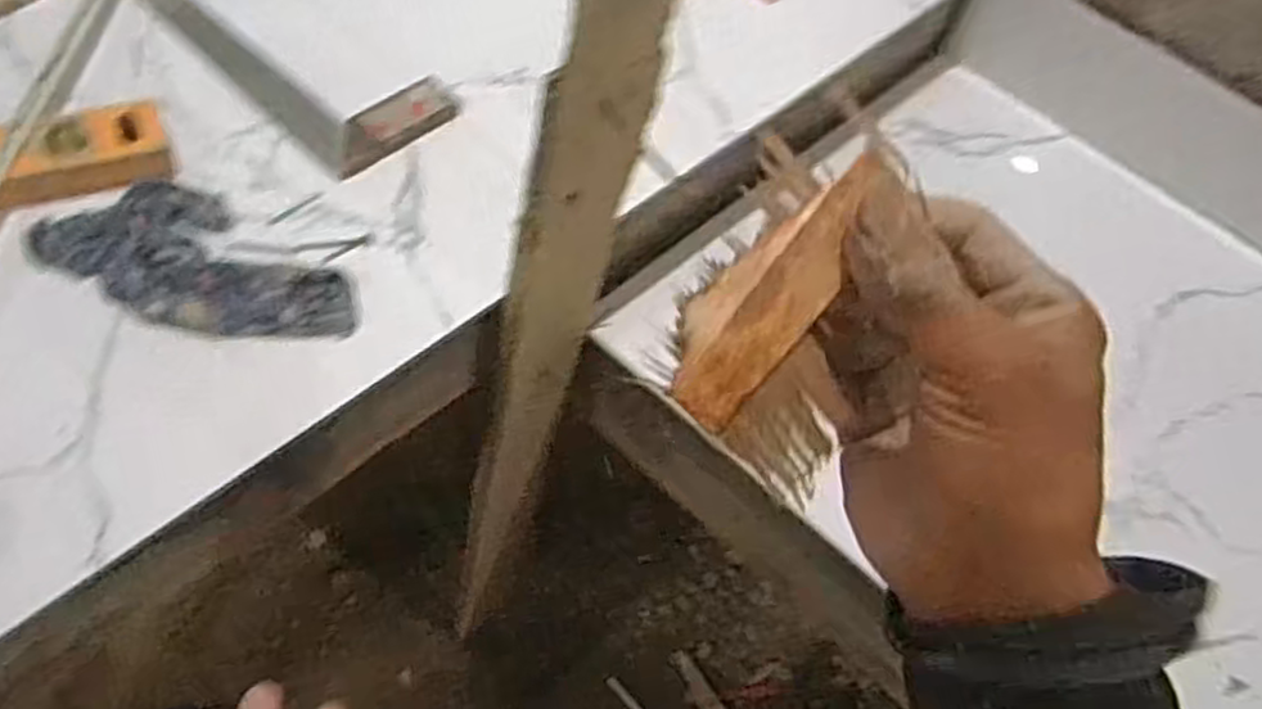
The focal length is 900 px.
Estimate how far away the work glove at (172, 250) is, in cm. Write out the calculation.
Endpoints: (25, 237), (359, 317)
Real size ≈ 24.8 cm
Size in pixels = √((359 - 25)² + (317 - 237)²) = 343 px
Depth = focal length × real size / size in pixels = 900 × 24.8 / 343 = 65.1 cm
